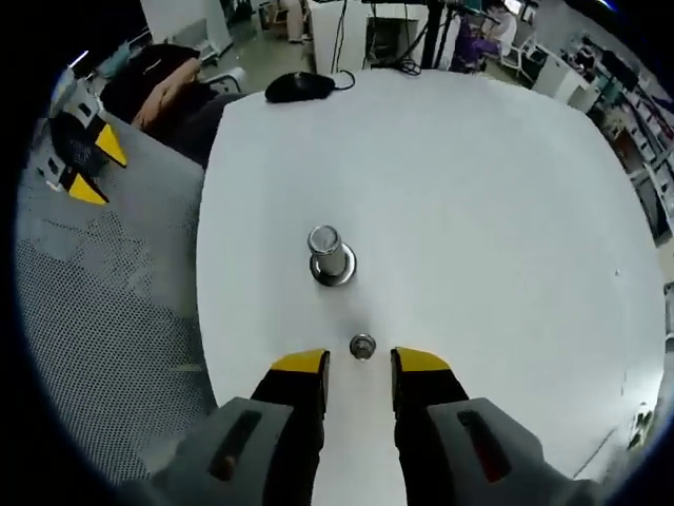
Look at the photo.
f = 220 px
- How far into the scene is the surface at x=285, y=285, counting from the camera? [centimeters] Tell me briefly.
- Around 18.7 centimetres.
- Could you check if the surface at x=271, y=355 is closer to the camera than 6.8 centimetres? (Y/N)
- N
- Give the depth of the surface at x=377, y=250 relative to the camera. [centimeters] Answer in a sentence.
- It's 19.5 centimetres away.
